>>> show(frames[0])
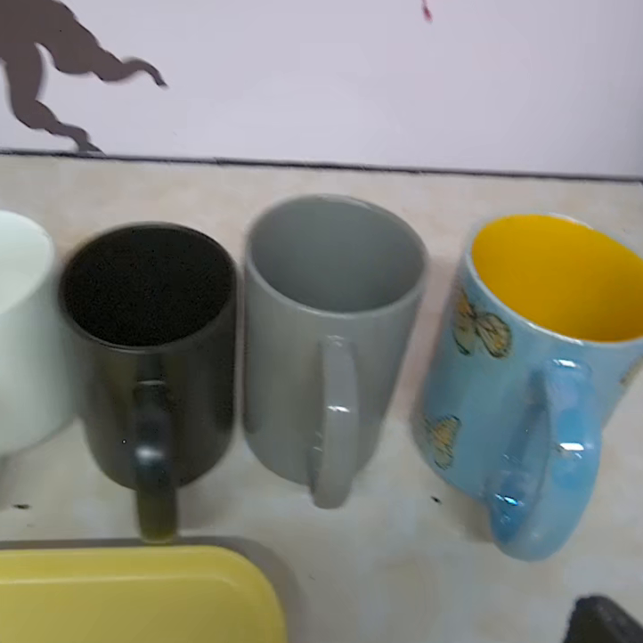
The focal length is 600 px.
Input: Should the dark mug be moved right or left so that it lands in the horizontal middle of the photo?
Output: right
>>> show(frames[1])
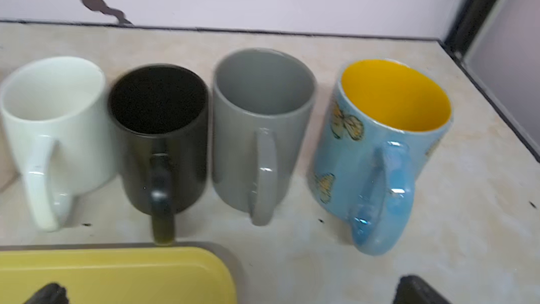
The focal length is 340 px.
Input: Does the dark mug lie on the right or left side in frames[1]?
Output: left
